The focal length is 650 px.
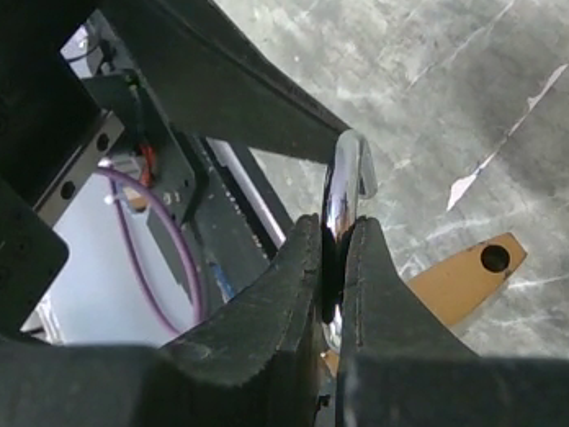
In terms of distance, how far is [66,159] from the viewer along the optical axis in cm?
21.1

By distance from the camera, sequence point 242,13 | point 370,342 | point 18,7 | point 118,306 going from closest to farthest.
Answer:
1. point 370,342
2. point 18,7
3. point 242,13
4. point 118,306

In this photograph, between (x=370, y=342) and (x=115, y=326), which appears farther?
(x=115, y=326)

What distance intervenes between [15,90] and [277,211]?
0.787 feet

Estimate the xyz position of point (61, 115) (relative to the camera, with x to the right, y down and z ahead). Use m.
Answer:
(-0.070, -0.032, 0.212)

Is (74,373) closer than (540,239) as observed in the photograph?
Yes

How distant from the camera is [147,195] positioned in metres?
0.511

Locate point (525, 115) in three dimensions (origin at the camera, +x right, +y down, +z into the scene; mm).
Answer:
(93, -38, 238)

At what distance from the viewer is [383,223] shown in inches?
12.64

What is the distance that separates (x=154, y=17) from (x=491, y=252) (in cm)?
11.9

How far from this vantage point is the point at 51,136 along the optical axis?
0.210 metres

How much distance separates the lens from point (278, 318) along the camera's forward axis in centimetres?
9.0

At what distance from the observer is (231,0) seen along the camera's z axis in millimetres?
392

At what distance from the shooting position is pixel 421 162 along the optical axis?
290 millimetres

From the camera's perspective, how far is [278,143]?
0.206 metres

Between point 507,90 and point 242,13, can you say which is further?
point 242,13

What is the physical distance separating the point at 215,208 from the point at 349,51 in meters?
0.185

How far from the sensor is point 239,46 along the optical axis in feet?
0.603

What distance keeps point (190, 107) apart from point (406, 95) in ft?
0.381

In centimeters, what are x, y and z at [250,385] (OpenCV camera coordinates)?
(-0.2, 1.2, 4.7)

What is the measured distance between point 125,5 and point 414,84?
0.144 m

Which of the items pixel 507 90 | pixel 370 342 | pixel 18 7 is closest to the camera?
pixel 370 342

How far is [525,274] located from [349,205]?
14.7 cm
